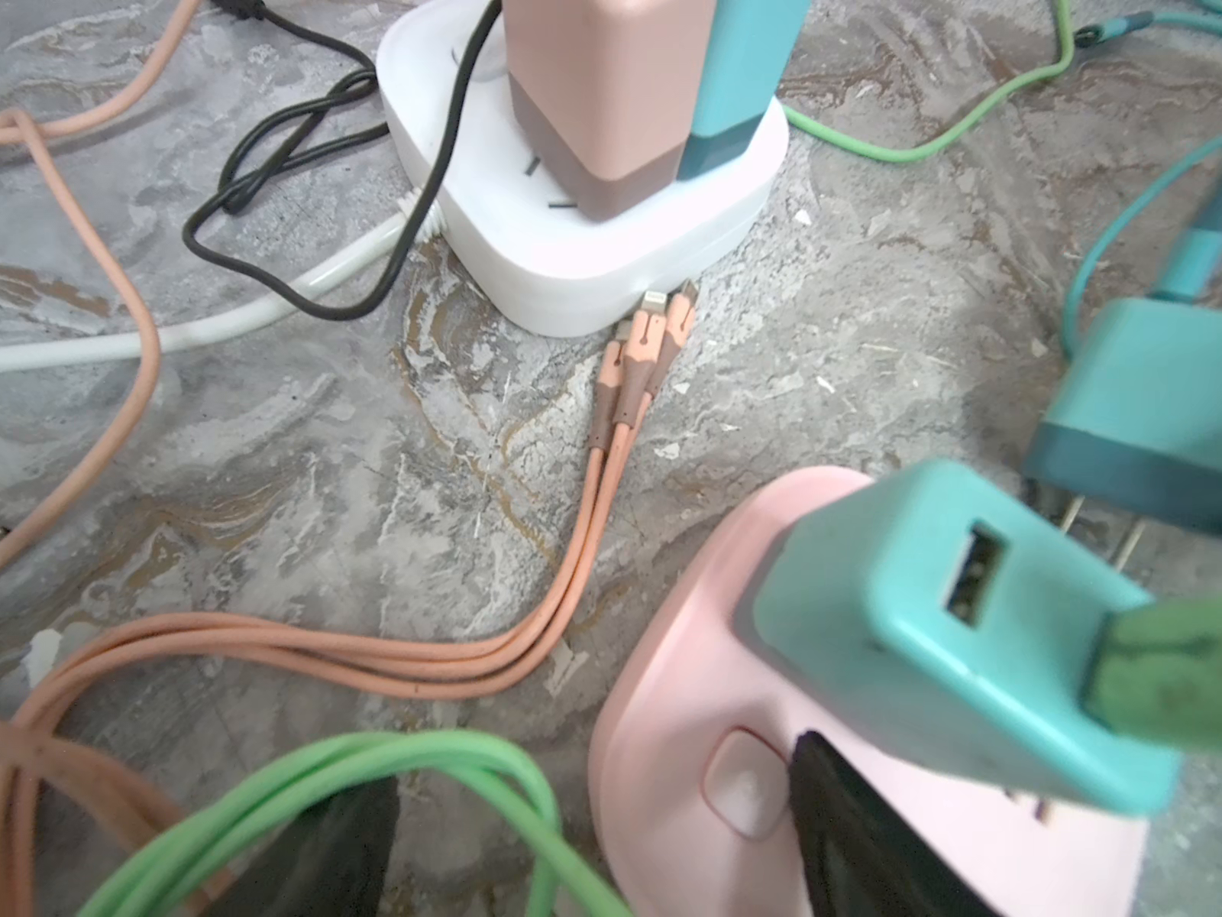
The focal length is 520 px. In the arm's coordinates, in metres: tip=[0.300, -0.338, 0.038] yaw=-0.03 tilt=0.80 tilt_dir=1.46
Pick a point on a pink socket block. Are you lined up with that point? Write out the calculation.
Pink socket block: at (694, 692)
Going straight down, the gripper lands at: (587, 765)
Gap right in the picture ~ 0.021 m
Gap up in the picture ~ 0.012 m
Picture right, in the arm's axes = (cos(yaw), sin(yaw)) = (cos(-0.03), sin(-0.03)) = (1.000, -0.030)
Picture up, in the arm's axes = (-sin(yaw), cos(yaw)) = (0.030, 1.000)
Move = gap right * picture right + gap up * picture up = 0.021 * (1.000, -0.030) + 0.012 * (0.030, 1.000) = (0.021, 0.011) m
Target = tip + move = (0.300, -0.338) + (0.021, 0.011) = (0.321, -0.327) m
Length of the move = sqrt(0.021**2 + 0.011**2) = 0.024 m
Lined up (within 0.02 m)? 0.024 >= 0.02, so no
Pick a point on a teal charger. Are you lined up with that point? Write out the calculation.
Teal charger: at (929, 606)
Going straight down, the gripper lands at: (587, 765)
Gap right in the picture ~ 0.036 m
Gap up in the picture ~ 0.022 m
Picture right, in the arm's axes = (cos(yaw), sin(yaw)) = (cos(-0.03), sin(-0.03)) = (1.000, -0.030)
Picture up, in the arm's axes = (-sin(yaw), cos(yaw)) = (0.030, 1.000)
Move = gap right * picture right + gap up * picture up = 0.036 * (1.000, -0.030) + 0.022 * (0.030, 1.000) = (0.037, 0.021) m
Target = tip + move = (0.300, -0.338) + (0.037, 0.021) = (0.337, -0.317) m
Length of the move = sqrt(0.037**2 + 0.021**2) = 0.043 m
Lined up (within 0.02 m)? 0.043 >= 0.02, so no
